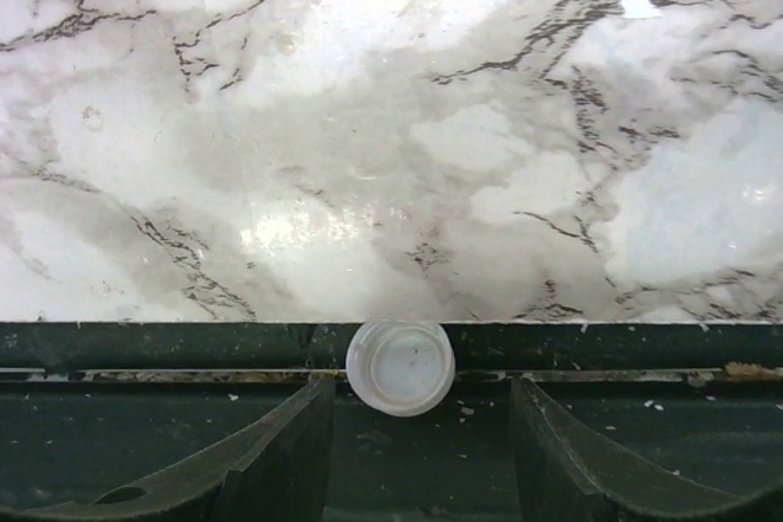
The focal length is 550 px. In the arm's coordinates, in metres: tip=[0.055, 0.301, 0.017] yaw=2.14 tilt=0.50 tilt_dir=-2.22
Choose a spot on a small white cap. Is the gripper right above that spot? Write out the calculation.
Small white cap: at (400, 364)
Where the gripper would land: (427, 380)
Gap right in the image ≈ -0.008 m
Gap up in the image ≈ 0.004 m
Image right, in the arm's axes = (cos(yaw), sin(yaw)) = (cos(2.14), sin(2.14)) = (-0.539, 0.842)
Image up, in the arm's axes = (-sin(yaw), cos(yaw)) = (-0.842, -0.539)
Move = gap right * image right + gap up * image up = -0.008 * (-0.539, 0.842) + 0.004 * (-0.842, -0.539) = (0.001, -0.009) m
New position = tip + move = (0.055, 0.301) + (0.001, -0.009) = (0.056, 0.292) m
Length of the move = sqrt(0.001^2 + (-0.009)^2) = 0.009 m
Lined up (within 0.02 m)? 0.009 < 0.02, so yes
